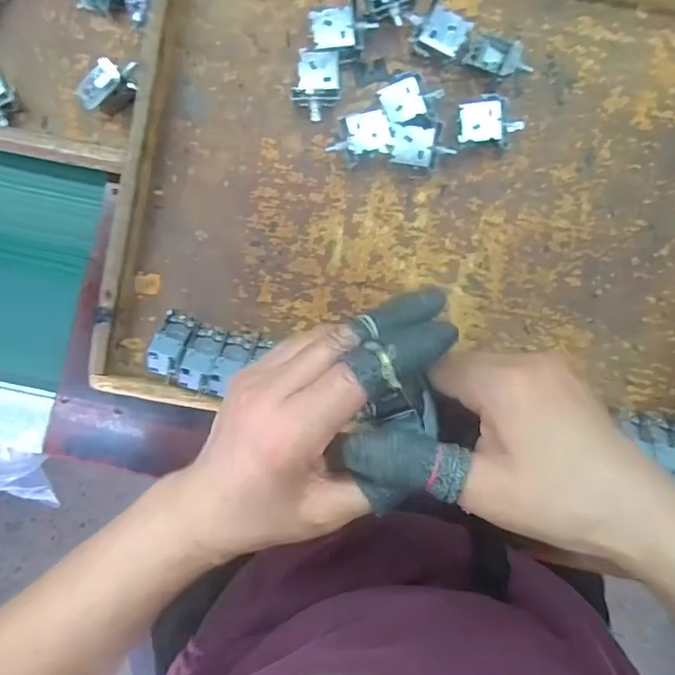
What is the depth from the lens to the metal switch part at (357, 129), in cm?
43.2
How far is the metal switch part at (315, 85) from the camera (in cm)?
43.2
